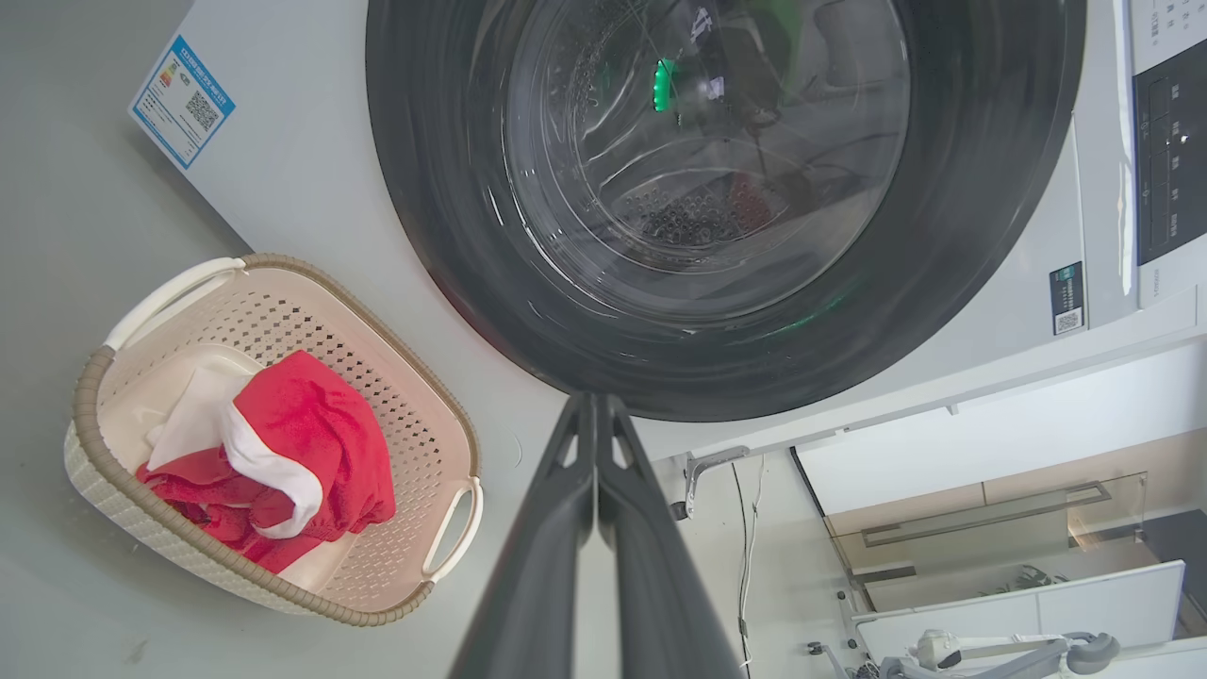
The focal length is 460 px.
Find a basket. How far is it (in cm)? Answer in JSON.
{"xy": [245, 309], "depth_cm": 37.3}
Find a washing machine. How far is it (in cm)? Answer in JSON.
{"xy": [794, 218], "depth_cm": 37.7}
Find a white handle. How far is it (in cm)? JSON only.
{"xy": [153, 309], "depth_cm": 26.0}
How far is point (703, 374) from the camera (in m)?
0.404
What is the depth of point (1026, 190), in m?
0.275
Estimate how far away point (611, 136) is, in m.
0.383
